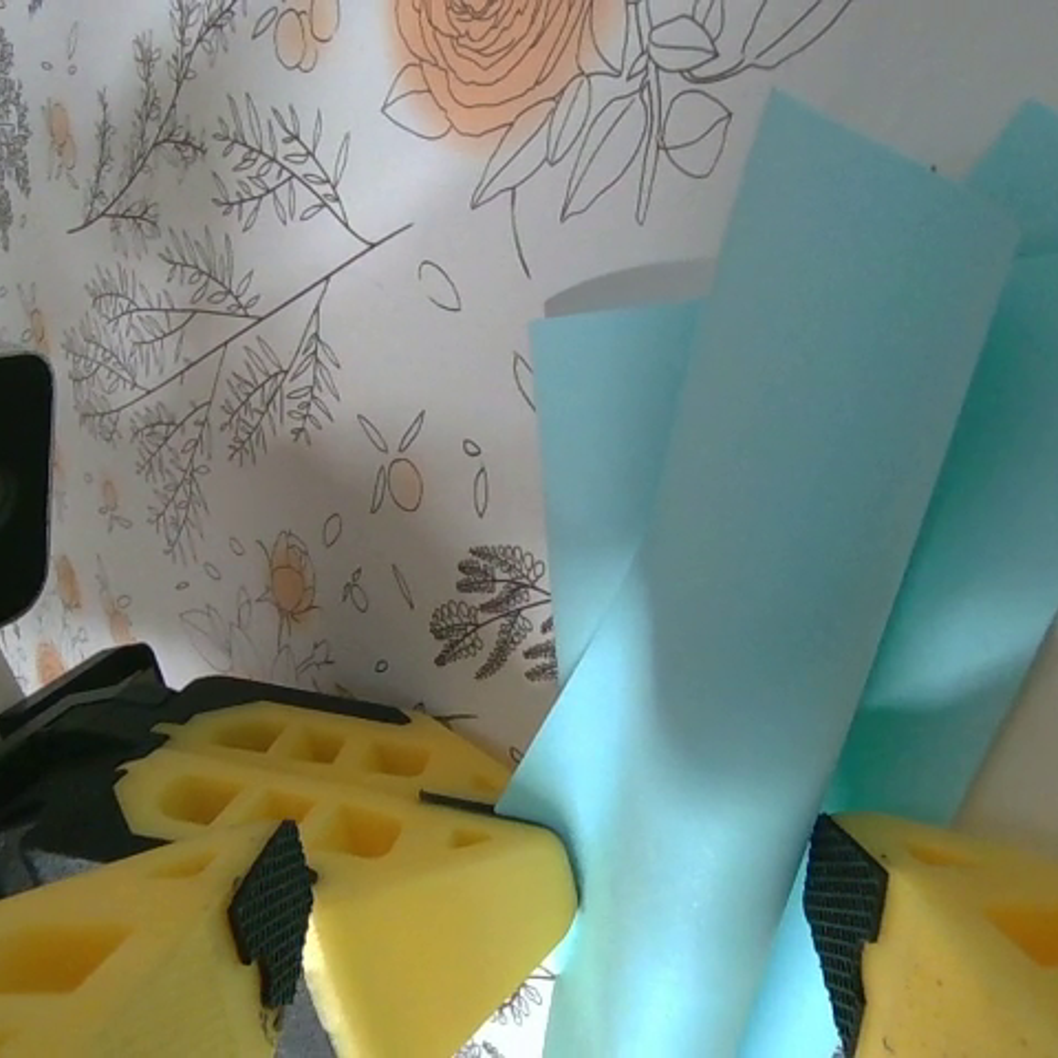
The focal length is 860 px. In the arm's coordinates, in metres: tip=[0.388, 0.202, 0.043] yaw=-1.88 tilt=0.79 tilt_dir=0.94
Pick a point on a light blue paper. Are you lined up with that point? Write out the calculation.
Light blue paper: at (682, 759)
Going straight down, the gripper lands at: (639, 806)
Gap right in the picture: about 0.007 m
Gap up in the picture: about 0.008 m
Picture right, in the arm's axes = (cos(yaw), sin(yaw)) = (cos(-1.88), sin(-1.88)) = (-0.304, -0.953)
Picture up, in the arm's axes = (-sin(yaw), cos(yaw)) = (0.953, -0.304)
Move = gap right * picture right + gap up * picture up = 0.007 * (-0.304, -0.953) + 0.008 * (0.953, -0.304) = (0.005, -0.009) m
New position = tip + move = (0.388, 0.202) + (0.005, -0.009) = (0.393, 0.193) m
Distance to move = sqrt(0.005^2 + (-0.009)^2) = 0.010 m
Lined up (within 0.02 m)? 0.010 < 0.02, so yes
